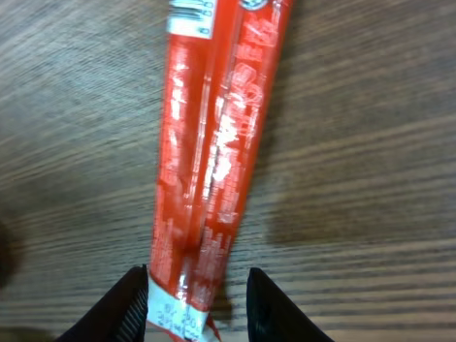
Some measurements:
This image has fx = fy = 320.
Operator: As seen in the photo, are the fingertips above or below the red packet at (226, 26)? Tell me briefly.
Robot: In the photo, the fingertips are below the red packet at (226, 26).
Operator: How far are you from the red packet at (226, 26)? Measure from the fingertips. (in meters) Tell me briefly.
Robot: 0.072 metres, roughly.
